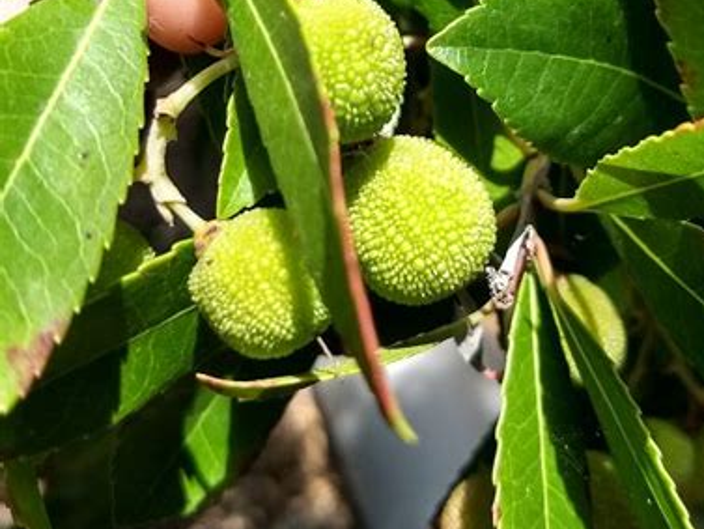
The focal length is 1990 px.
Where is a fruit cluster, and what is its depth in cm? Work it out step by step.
Pixel: (381, 187)
Opposite edges: (281, 356), (400, 38)
Apparent size = sqrt((400 - 281)^2 + (356 - 38)^2) = 340 px
True size ≈ 3.4 cm
Depth = focal length * true size / apparent size = 1990 * 3.4 / 340 = 19.9 cm
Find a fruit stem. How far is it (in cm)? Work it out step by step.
Pixel: (168, 135)
Opposite edges: (163, 219), (228, 53)
Apparent size = sqrt((228 - 163)^2 + (219 - 53)^2) = 178 px
True size ≈ 1.9 cm
Depth = focal length * true size / apparent size = 1990 * 1.9 / 178 = 21.2 cm
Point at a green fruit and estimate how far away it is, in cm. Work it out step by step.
Pixel: (417, 219)
Opposite edges: (391, 139), (443, 298)
Apparent size = sqrt((443 - 391)^2 + (298 - 139)^2) = 167 px
True size ≈ 1.7 cm
Depth = focal length * true size / apparent size = 1990 * 1.7 / 167 = 20.3 cm
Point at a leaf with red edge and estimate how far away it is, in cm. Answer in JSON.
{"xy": [303, 150], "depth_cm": 17.4}
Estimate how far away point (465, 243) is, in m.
0.204
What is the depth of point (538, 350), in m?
0.215
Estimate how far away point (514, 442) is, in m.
0.209
